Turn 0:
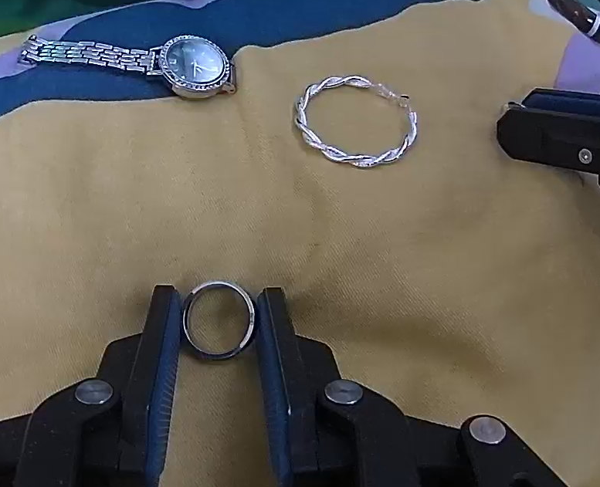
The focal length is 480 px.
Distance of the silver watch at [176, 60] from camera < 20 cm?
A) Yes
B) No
A
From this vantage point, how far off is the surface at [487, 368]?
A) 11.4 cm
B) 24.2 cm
A
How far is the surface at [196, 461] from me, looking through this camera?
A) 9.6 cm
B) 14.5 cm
A
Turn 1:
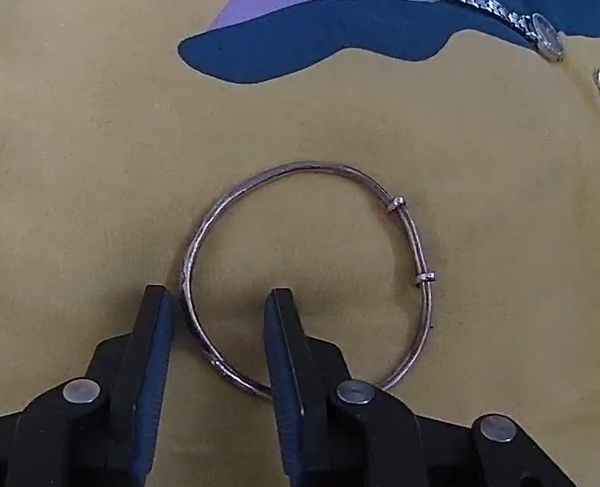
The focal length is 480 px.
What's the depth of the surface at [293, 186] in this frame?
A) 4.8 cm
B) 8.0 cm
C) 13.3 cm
C
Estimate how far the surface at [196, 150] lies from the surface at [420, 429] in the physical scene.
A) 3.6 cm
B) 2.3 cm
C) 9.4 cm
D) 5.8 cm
C
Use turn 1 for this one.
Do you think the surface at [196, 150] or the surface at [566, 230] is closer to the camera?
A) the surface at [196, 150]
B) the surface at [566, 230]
A
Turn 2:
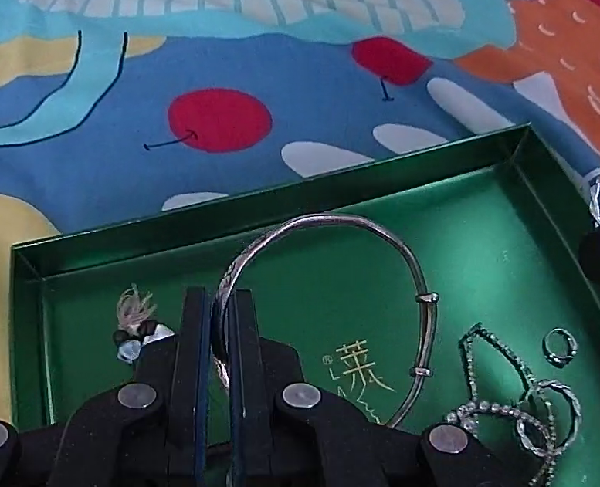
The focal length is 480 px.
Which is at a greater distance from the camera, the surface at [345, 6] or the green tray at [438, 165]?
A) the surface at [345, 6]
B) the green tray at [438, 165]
A
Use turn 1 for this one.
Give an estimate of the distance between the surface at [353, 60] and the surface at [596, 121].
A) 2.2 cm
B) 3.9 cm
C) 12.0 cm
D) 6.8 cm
C
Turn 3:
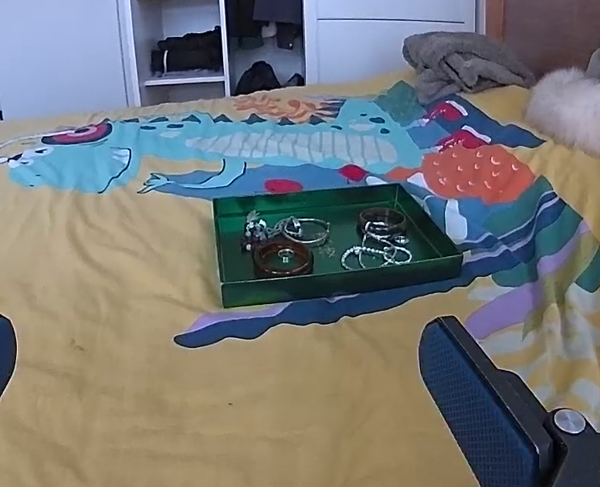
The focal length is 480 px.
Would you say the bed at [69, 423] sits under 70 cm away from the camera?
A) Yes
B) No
A
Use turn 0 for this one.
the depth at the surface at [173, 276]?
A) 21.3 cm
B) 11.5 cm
B
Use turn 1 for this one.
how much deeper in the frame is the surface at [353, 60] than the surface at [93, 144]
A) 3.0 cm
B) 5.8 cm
A
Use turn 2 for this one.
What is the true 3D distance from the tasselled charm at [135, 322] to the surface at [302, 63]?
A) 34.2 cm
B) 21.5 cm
B
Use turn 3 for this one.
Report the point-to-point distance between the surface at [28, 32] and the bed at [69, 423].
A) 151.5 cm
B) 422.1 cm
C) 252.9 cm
C
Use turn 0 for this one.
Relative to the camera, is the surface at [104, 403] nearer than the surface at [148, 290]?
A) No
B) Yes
B
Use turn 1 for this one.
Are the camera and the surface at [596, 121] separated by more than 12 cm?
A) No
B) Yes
B
